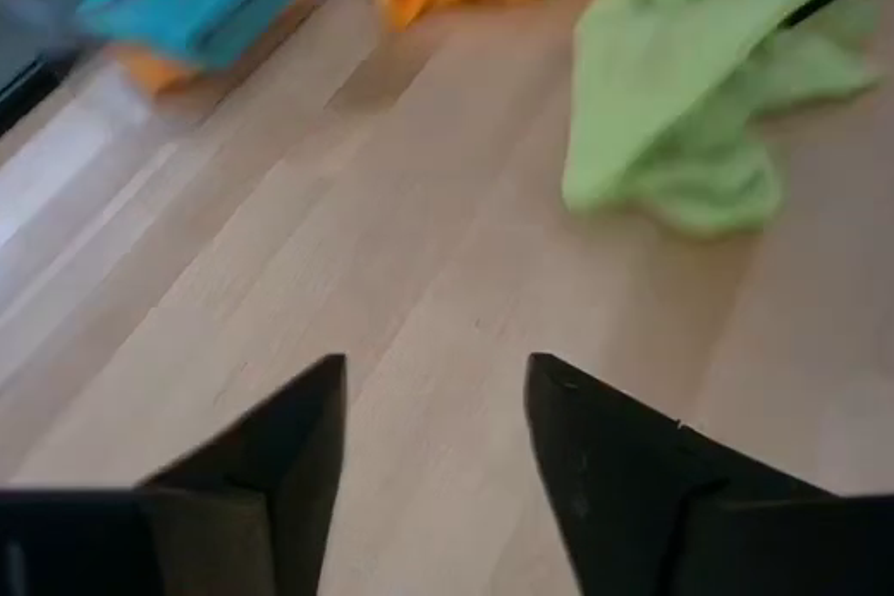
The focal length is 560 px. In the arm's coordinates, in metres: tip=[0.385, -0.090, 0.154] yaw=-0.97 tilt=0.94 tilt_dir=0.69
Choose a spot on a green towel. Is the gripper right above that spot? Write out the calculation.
Green towel: at (690, 57)
Going straight down, the gripper lands at: (453, 535)
Gap right in the picture: about 0.130 m
Gap up in the picture: about 0.198 m
Picture right, in the arm's axes = (cos(yaw), sin(yaw)) = (cos(-0.97), sin(-0.97)) = (0.565, -0.825)
Picture up, in the arm's axes = (-sin(yaw), cos(yaw)) = (0.825, 0.565)
Move = gap right * picture right + gap up * picture up = 0.130 * (0.565, -0.825) + 0.198 * (0.825, 0.565) = (0.237, 0.005) m
Goal = tip + move = (0.385, -0.090) + (0.237, 0.005) = (0.622, -0.085) m
Length of the move = sqrt(0.237^2 + 0.005^2) = 0.237 m
Lined up (within 0.02 m)? 0.237 >= 0.02, so no
